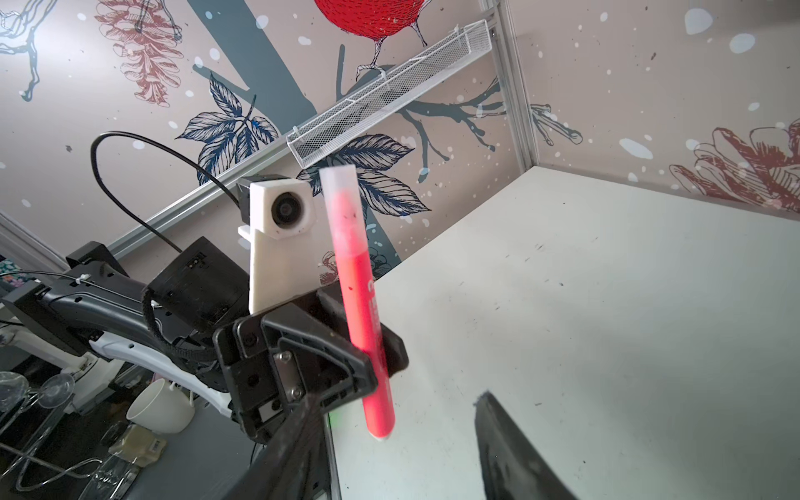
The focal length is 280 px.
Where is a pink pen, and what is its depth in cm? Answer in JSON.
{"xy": [340, 181], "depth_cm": 11.3}
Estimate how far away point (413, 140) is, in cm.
69.7
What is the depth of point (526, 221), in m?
0.62
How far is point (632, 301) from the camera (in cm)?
39.6
